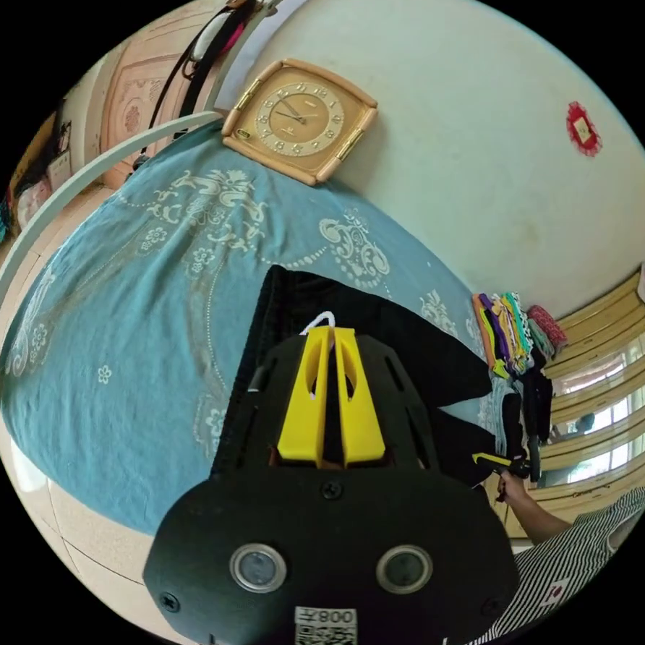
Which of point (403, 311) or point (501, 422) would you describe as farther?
point (501, 422)

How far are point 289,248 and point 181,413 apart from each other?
356mm

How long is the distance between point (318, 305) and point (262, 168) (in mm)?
471

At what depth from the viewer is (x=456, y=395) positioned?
0.515m

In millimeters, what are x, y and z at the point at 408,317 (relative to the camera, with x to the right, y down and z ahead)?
(223, -16, 503)

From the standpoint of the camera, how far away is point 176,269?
0.892 ft

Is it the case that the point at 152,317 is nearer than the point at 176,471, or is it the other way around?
the point at 176,471

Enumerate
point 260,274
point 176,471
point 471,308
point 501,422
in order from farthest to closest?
1. point 471,308
2. point 501,422
3. point 260,274
4. point 176,471

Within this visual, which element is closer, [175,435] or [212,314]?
[175,435]

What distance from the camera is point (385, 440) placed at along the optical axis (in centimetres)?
6.1

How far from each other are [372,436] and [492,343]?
43.05 inches

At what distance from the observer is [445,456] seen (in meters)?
0.382

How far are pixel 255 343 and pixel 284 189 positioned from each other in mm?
449

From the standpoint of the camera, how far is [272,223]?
0.417 metres

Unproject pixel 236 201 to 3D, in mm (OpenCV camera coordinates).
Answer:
(-194, -272, 390)

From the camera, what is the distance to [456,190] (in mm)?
596

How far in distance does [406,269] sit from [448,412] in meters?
0.471

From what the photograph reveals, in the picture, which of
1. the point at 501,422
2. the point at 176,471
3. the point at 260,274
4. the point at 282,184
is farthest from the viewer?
the point at 501,422

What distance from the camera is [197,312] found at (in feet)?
0.877

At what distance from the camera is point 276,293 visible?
31.2 cm

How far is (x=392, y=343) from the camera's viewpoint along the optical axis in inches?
17.24

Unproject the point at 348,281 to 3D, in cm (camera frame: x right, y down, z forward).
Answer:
(6.1, -9.5, 46.4)

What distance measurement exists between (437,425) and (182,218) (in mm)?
718
